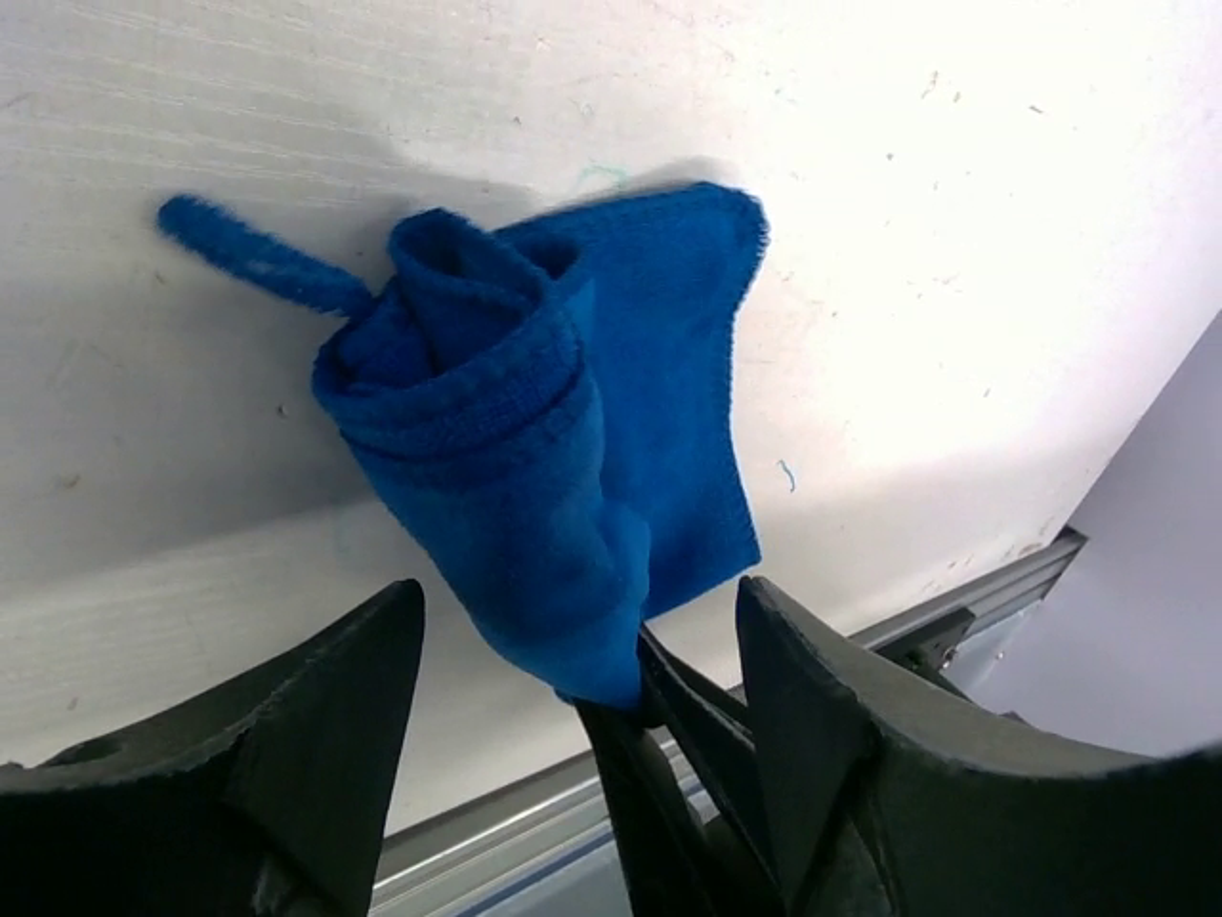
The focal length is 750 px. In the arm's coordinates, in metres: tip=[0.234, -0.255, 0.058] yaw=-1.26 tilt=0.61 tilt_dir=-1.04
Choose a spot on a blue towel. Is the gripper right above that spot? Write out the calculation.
Blue towel: at (527, 392)
Spot straight below the gripper: (564, 566)
Error right in the image: about -0.007 m
Error up in the image: about 0.047 m
Image right, in the arm's axes = (cos(yaw), sin(yaw)) = (cos(-1.26), sin(-1.26)) = (0.306, -0.952)
Image up, in the arm's axes = (-sin(yaw), cos(yaw)) = (0.952, 0.306)
Move = error right * image right + error up * image up = -0.007 * (0.306, -0.952) + 0.047 * (0.952, 0.306) = (0.043, 0.021) m
Goal = tip + move = (0.234, -0.255) + (0.043, 0.021) = (0.277, -0.234) m
Distance to move = sqrt(0.043^2 + 0.021^2) = 0.048 m
Lined up (within 0.02 m)? 0.048 >= 0.02, so no
